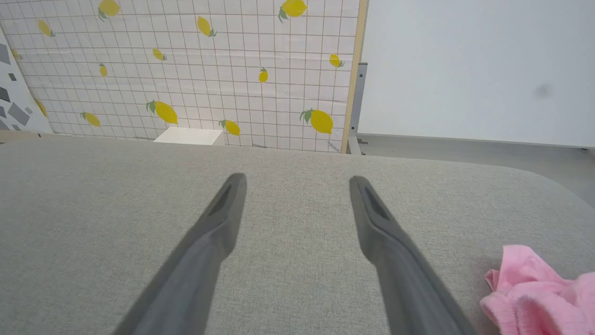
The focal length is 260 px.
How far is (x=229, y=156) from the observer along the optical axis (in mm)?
405

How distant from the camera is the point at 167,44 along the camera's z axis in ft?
2.520

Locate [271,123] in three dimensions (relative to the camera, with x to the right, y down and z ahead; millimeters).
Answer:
(-90, -150, 880)

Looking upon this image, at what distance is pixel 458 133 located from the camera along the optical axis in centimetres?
101.6

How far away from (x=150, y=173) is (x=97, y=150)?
5.64 inches

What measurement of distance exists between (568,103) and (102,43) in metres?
1.594

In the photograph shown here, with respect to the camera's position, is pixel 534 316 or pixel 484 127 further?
pixel 484 127

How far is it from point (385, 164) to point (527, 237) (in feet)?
0.593

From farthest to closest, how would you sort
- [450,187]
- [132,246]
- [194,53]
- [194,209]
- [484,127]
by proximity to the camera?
1. [484,127]
2. [194,53]
3. [450,187]
4. [194,209]
5. [132,246]

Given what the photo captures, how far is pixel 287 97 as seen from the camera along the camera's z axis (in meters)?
0.823

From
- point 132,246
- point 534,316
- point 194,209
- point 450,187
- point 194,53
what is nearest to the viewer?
point 534,316

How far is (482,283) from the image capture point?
0.794ft

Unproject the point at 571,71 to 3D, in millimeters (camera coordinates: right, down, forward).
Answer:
(915, -319, 849)

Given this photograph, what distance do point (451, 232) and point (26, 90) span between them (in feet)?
4.554

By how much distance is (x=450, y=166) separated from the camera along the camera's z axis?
40.4 cm

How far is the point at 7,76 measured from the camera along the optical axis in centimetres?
87.6

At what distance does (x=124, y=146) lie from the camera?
428mm

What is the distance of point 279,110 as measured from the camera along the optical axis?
85.1 cm

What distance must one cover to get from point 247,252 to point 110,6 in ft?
2.896

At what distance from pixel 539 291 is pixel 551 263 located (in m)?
0.114

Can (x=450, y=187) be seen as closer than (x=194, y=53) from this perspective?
Yes

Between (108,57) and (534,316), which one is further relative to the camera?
(108,57)

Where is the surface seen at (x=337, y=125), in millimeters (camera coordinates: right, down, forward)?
(128, -136, 858)
